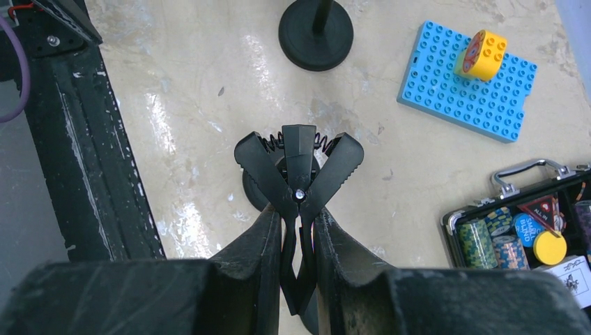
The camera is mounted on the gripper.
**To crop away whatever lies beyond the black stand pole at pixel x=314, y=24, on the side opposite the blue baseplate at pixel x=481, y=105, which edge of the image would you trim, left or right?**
Left

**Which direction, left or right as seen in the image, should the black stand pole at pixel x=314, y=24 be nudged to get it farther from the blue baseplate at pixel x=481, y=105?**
Left

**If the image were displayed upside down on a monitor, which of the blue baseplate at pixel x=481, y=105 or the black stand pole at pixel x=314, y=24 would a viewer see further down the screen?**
The black stand pole

